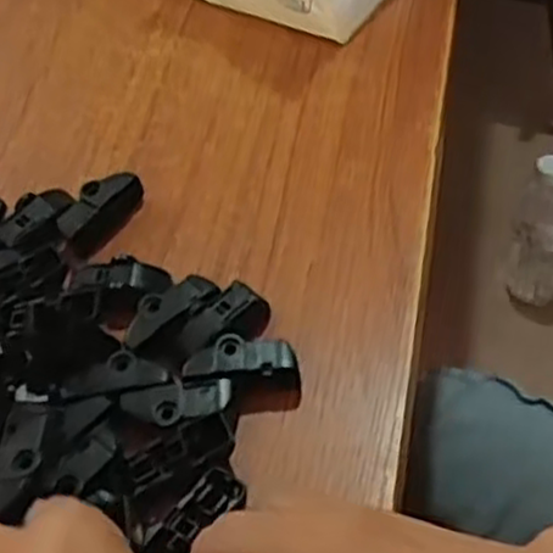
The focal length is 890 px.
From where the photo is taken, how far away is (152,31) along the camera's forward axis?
0.522 m

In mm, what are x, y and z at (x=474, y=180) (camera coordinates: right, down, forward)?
(271, -131, 1208)

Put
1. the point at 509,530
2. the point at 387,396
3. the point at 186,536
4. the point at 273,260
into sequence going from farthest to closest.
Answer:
the point at 509,530, the point at 273,260, the point at 387,396, the point at 186,536

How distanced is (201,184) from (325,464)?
0.532 feet

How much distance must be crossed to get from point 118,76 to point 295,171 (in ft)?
0.428

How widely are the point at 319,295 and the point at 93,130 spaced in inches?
6.53

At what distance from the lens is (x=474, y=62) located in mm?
1134

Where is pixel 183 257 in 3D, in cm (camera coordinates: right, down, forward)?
(-4.3, -0.9, 41.3)

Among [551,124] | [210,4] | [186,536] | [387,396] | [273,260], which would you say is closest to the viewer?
[186,536]

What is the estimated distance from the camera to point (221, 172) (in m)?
0.447

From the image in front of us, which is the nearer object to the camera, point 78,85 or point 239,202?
point 239,202

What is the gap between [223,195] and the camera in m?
0.441

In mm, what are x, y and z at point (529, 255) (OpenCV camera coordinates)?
(292, -25, 1022)

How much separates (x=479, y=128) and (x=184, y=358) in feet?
3.031

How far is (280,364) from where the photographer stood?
35.5 cm

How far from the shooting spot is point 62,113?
0.487 metres

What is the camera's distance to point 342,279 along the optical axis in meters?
0.401

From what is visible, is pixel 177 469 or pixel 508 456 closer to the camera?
pixel 177 469

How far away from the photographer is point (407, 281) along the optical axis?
0.396m

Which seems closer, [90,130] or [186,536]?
[186,536]

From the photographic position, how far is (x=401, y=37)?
49.3cm

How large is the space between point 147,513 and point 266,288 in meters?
0.113

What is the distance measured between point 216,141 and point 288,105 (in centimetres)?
4.4
